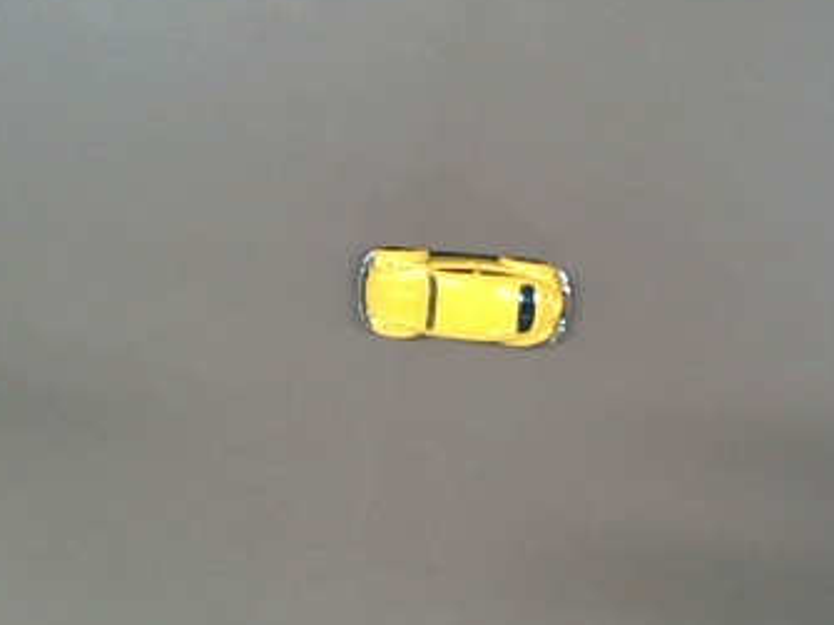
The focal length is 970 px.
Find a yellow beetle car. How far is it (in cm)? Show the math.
Pixel: (419, 292)
Opposite edges: (360, 290), (569, 306)
Apparent size = √((569 − 360)² + (306 − 290)²) = 210 px
Physical size ≈ 11.1 cm
Depth = focal length × physical size / apparent size = 970 × 11.1 / 210 = 51.3 cm
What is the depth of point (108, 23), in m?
0.517
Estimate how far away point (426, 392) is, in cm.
55.2
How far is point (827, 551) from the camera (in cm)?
55.6
